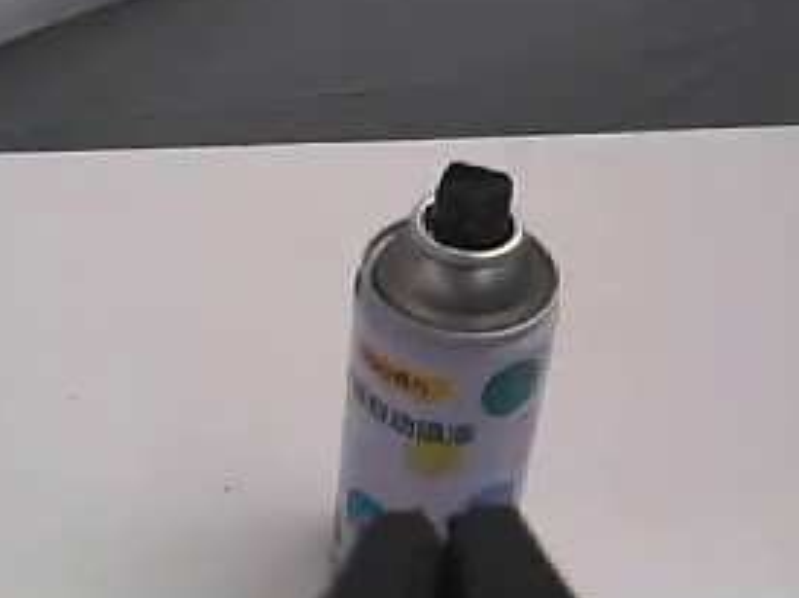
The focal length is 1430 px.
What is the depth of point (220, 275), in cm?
60.5
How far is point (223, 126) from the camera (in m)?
1.00
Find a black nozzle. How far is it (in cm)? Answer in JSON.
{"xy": [470, 220], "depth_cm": 38.5}
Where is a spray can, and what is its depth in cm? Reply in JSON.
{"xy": [456, 287], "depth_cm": 38.9}
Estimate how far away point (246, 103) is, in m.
0.99
